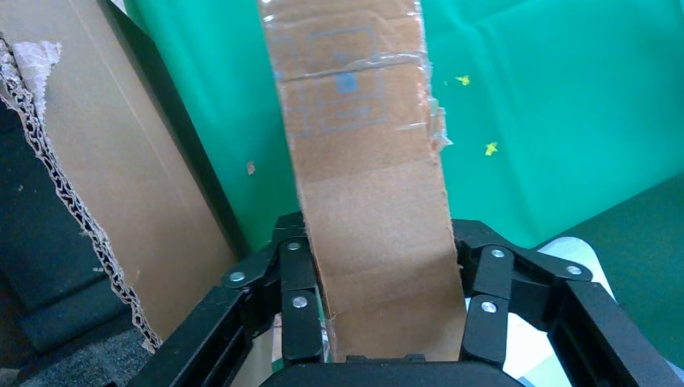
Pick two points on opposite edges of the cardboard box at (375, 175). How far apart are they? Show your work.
True size ≈ 4.8 cm
Edge pixels: (297, 191), (440, 163)
Apparent size = √((440 - 297)² + (191 - 163)²) = 146 px
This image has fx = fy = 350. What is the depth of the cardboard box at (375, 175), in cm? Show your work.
Depth = focal length · true size / apparent size = 350 · 4.8 / 146 = 11.5 cm
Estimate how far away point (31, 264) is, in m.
0.318
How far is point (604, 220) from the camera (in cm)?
40.5
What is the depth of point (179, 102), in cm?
31.6
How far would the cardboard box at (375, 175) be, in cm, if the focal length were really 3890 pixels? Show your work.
Depth = focal length · true size / apparent size = 3890 · 4.8 / 146 = 127.9 cm
